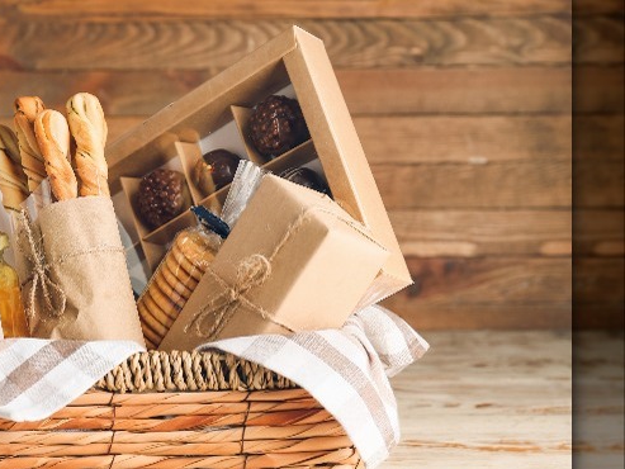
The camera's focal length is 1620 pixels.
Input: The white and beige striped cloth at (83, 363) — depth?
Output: Approximately 0.965 m.
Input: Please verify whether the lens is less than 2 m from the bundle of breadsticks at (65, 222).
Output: Yes.
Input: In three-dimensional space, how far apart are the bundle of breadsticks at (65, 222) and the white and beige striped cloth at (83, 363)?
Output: Approximately 0.102 m.
